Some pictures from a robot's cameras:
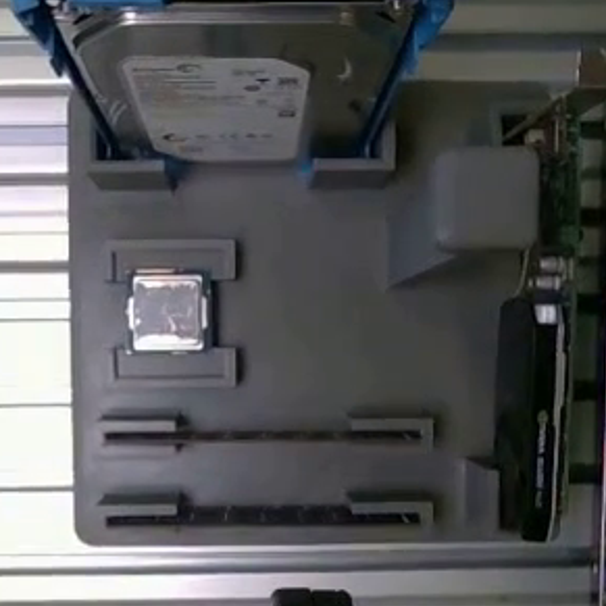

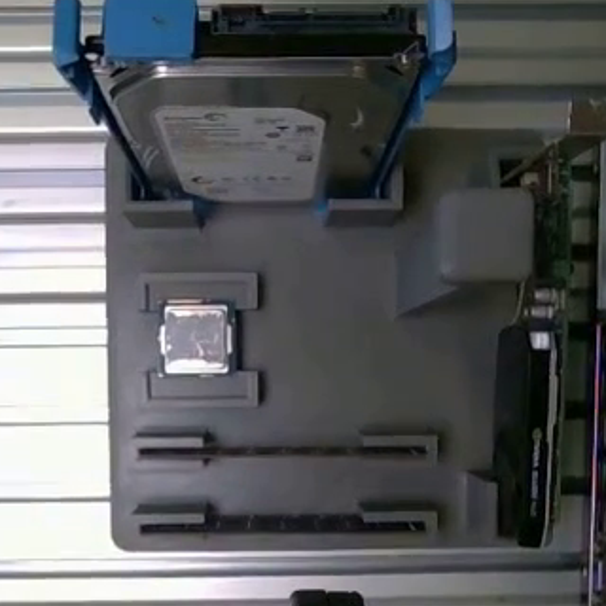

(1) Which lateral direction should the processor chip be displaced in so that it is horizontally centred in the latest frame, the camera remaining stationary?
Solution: right
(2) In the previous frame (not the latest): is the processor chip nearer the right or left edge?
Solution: left
